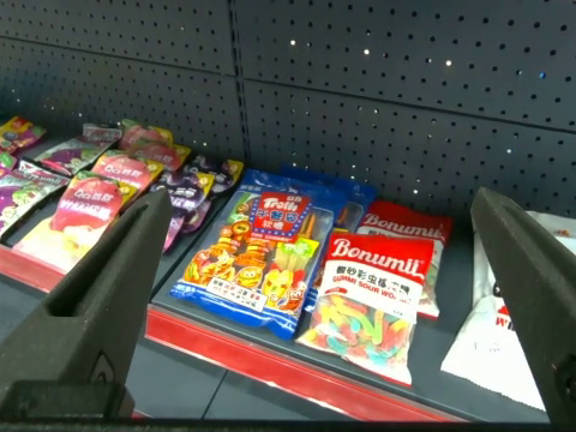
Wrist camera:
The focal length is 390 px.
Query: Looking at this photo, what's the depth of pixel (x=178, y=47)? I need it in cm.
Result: 60
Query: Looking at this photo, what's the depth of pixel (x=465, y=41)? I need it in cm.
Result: 45
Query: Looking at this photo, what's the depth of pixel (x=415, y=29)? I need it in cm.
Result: 46
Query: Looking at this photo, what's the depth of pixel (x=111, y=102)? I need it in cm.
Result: 73
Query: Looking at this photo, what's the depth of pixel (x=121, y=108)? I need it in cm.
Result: 73
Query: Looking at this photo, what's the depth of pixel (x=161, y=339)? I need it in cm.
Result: 50
